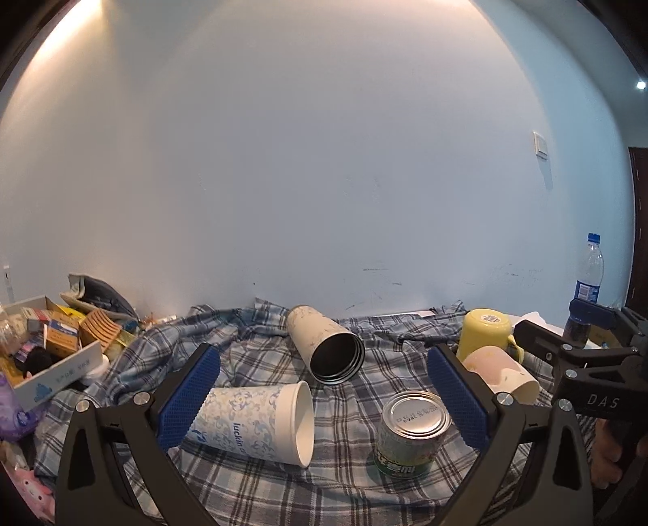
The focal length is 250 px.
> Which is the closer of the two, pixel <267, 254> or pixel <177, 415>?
pixel <177, 415>
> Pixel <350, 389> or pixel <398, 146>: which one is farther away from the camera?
pixel <398, 146>
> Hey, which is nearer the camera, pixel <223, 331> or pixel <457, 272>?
pixel <223, 331>
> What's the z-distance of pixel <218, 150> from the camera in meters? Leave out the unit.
0.438
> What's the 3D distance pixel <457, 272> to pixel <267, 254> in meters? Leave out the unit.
0.472
